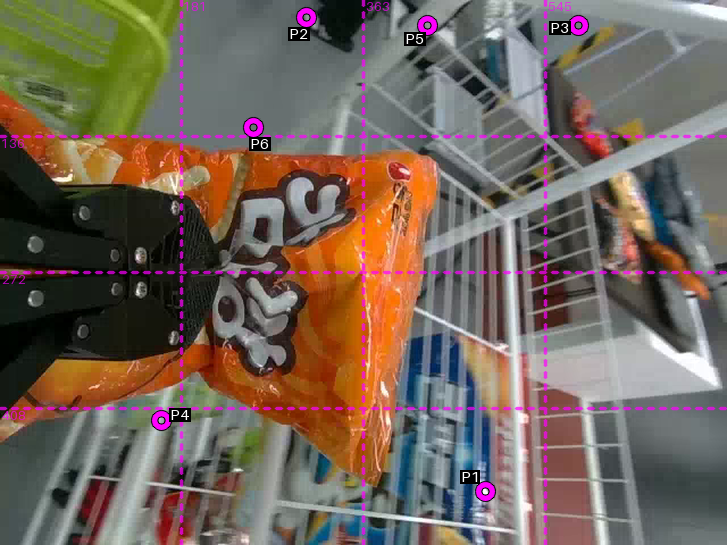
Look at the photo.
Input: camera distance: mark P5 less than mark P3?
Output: Yep
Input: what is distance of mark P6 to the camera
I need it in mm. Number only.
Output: 1571
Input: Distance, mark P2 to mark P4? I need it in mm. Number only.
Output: 1804
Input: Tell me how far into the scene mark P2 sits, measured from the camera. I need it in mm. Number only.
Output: 1908
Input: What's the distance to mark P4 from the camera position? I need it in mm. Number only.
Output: 674
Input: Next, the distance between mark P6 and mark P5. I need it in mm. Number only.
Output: 1341
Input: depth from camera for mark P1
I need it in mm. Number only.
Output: 408
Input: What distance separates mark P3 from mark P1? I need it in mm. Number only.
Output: 2450
